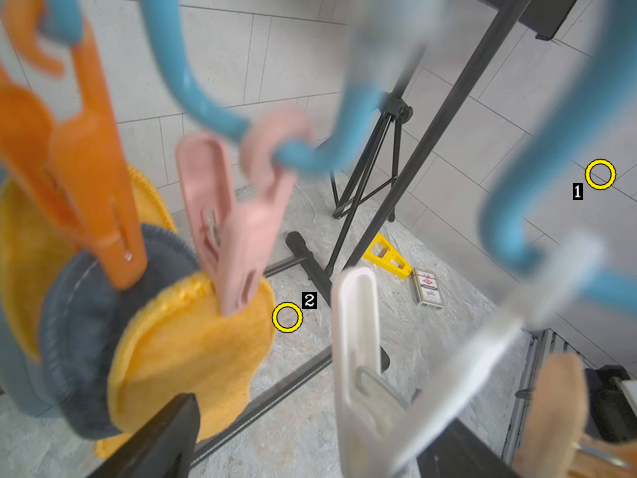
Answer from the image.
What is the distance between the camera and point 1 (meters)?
The scene depth at point 1 is 0.549 metres.
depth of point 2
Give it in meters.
In this image, the depth of point 2 is roughly 0.479 metres.
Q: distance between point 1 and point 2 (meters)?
Taking depth into account, point 1 and point 2 are 0.655 metres apart.
